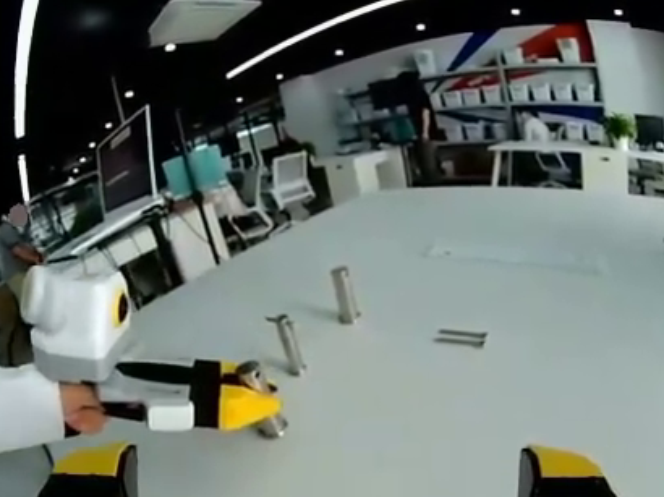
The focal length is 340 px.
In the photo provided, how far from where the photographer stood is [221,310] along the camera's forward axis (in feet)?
1.655

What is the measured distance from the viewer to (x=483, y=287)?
1.339ft

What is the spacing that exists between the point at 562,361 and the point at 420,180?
4411 mm

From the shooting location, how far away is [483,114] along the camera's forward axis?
4824mm

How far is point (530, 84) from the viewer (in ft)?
13.689

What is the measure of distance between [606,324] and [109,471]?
412 mm

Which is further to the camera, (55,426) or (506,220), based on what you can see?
(506,220)

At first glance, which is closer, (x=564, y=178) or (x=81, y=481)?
(x=81, y=481)

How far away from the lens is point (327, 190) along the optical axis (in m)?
4.067

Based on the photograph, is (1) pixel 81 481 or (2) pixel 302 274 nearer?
(1) pixel 81 481

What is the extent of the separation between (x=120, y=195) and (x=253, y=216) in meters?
2.272

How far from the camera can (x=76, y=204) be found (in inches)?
162.74

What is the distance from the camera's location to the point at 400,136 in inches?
164.24

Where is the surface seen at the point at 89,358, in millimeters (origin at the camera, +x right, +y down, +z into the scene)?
(-147, 62, 163)

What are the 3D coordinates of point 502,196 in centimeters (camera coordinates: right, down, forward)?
(46.7, -15.5, 85.6)

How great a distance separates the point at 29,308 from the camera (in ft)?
0.474

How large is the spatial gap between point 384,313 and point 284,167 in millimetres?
3501

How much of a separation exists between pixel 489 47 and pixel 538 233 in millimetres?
5547

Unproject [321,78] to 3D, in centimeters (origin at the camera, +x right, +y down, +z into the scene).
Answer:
(-15.7, -327.8, 601.0)

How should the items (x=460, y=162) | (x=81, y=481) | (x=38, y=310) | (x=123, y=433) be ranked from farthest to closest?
(x=460, y=162), (x=123, y=433), (x=38, y=310), (x=81, y=481)

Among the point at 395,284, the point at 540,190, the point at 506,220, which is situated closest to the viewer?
the point at 395,284

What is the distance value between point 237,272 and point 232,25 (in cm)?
360.0

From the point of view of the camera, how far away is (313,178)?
4202 millimetres
